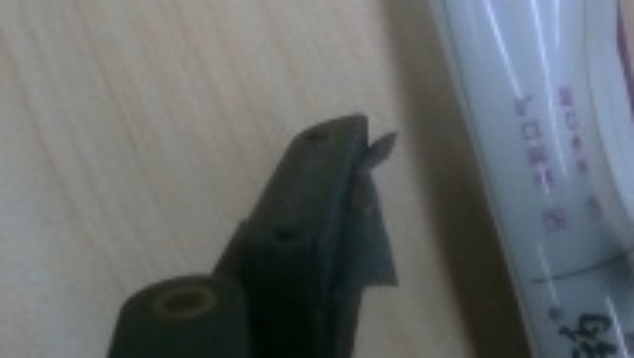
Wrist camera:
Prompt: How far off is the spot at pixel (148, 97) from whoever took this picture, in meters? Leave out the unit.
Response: 0.135

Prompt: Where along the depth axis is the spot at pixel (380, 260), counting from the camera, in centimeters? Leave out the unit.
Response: 13.5

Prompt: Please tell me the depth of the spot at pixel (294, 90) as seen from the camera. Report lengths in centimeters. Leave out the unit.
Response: 13.5

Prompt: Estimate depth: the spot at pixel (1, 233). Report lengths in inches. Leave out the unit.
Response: 5.3

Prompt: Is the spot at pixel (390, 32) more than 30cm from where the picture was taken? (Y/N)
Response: N.

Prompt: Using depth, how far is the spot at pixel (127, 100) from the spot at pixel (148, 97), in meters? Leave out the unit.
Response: 0.003

